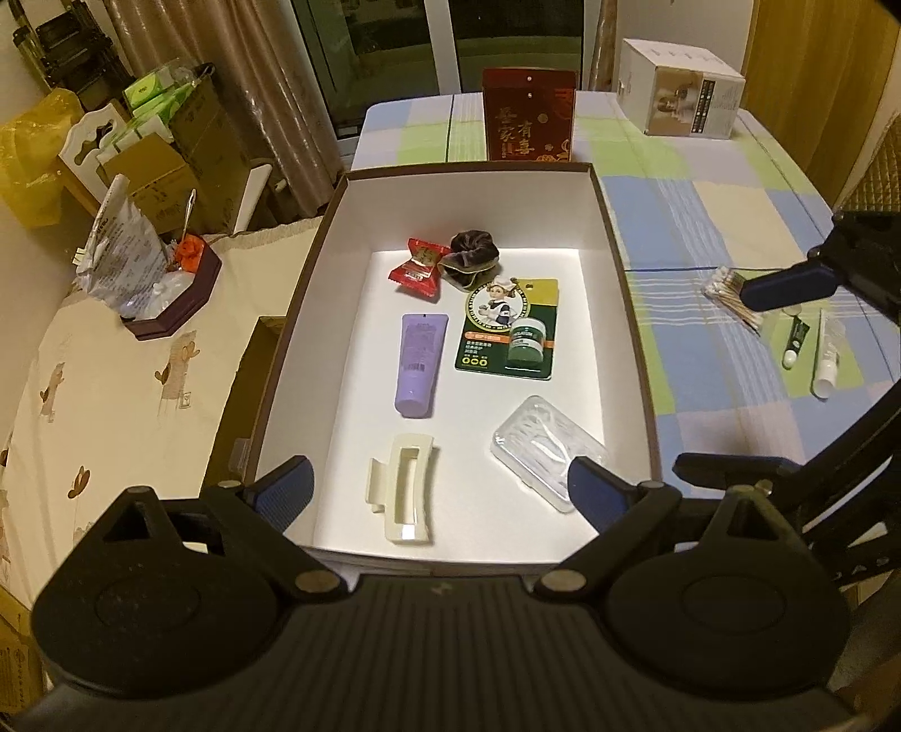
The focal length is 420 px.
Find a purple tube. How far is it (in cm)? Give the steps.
Pixel: (420, 364)
Edge pixels: (399, 363), (438, 367)
Span in the image = √((438 − 399)² + (367 − 363)²) = 39 px
Actual span ≈ 3.5 cm
Depth = focal length × actual span / span in the image = 420 × 3.5 / 39 = 37.7 cm
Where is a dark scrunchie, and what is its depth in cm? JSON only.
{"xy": [471, 254], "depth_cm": 41.0}
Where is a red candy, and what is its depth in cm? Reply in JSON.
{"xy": [417, 265], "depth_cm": 42.5}
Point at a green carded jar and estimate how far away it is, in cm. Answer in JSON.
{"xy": [517, 333], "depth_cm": 36.8}
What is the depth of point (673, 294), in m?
0.405
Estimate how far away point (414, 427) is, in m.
0.366
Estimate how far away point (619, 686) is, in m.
0.035
